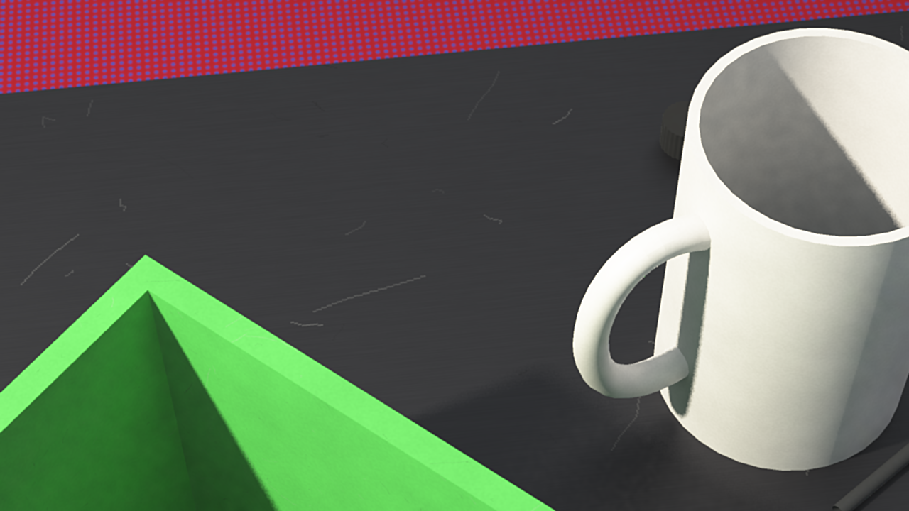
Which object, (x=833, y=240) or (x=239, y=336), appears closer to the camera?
(x=239, y=336)

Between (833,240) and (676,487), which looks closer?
(833,240)

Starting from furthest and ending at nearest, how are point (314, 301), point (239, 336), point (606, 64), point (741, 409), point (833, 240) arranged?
point (606, 64) > point (314, 301) > point (741, 409) > point (833, 240) > point (239, 336)

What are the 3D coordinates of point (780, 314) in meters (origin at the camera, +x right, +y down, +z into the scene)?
(0.088, 0.016, 0.508)

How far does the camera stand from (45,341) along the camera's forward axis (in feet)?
1.96

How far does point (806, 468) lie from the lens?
1.859 ft

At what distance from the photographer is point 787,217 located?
58.9 centimetres

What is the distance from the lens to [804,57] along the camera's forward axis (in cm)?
53.2

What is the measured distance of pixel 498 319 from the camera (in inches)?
23.70

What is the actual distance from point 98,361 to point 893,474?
24.5 cm

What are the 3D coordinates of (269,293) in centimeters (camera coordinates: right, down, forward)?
(-6.0, 1.2, 60.8)

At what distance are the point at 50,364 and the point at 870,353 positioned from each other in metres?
0.23

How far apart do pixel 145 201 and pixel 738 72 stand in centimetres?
21.3

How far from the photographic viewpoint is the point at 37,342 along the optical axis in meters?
0.60

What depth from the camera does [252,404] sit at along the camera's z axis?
0.47m

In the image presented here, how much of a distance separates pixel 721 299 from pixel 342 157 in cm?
17.4

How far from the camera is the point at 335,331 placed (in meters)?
0.60
